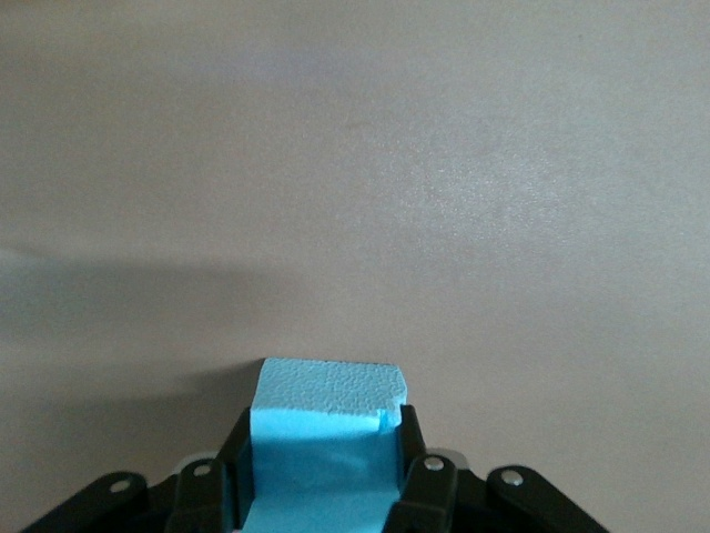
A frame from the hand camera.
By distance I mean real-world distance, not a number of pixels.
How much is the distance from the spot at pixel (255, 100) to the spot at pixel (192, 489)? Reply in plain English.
Best guess: 0.144 metres.

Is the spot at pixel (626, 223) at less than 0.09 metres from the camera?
No.

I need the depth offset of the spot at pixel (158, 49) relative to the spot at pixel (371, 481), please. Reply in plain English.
by 0.034 metres

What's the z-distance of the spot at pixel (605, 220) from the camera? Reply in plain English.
About 0.203 metres from the camera.

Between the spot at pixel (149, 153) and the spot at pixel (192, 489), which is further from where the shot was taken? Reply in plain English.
Probably the spot at pixel (149, 153).

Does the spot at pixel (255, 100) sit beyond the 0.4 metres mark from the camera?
No.

